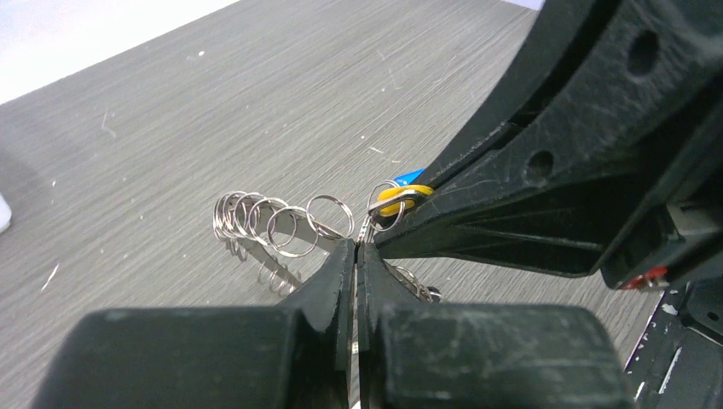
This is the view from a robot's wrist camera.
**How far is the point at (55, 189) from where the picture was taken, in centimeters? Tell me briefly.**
Close to 37.5 centimeters.

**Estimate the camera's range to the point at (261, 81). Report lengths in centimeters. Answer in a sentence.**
Its depth is about 47.3 centimeters.

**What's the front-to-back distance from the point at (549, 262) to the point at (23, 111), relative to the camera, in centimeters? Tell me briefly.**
Roughly 33.3 centimeters.

